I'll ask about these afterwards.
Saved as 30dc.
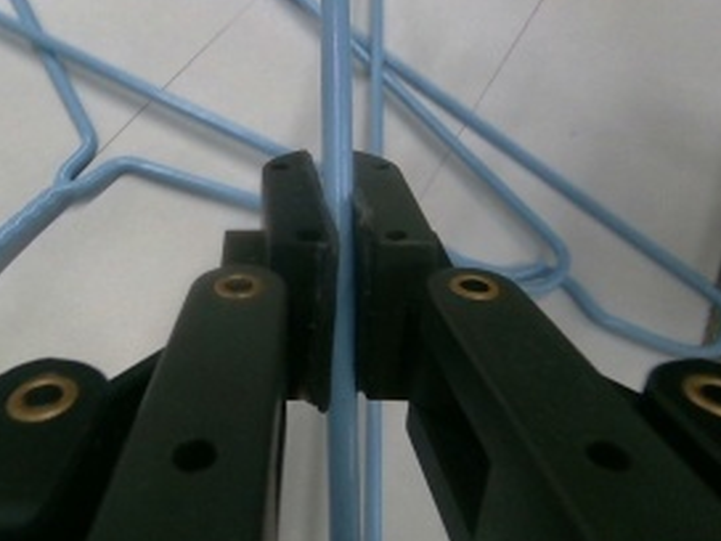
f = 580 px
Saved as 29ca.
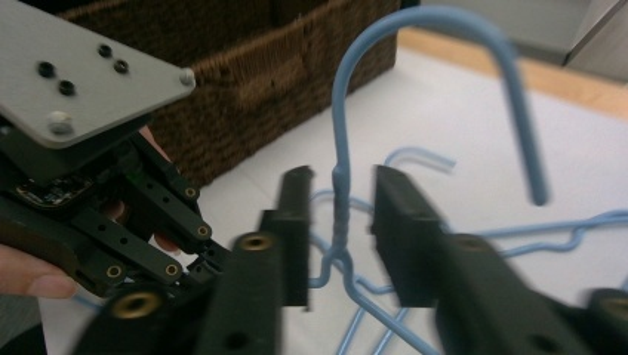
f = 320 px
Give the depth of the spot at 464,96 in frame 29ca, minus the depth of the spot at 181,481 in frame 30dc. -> 31.5 centimeters
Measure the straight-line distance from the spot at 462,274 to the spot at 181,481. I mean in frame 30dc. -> 5.0 centimeters
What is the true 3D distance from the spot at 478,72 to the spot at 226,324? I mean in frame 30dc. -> 19.2 centimeters
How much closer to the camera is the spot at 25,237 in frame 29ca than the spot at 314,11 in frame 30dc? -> 9.6 centimeters
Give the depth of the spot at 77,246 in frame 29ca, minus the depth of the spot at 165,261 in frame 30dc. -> -3.9 centimeters
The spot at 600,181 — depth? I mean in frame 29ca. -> 26.6 centimeters
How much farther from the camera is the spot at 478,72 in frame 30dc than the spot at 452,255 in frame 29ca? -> 16.5 centimeters
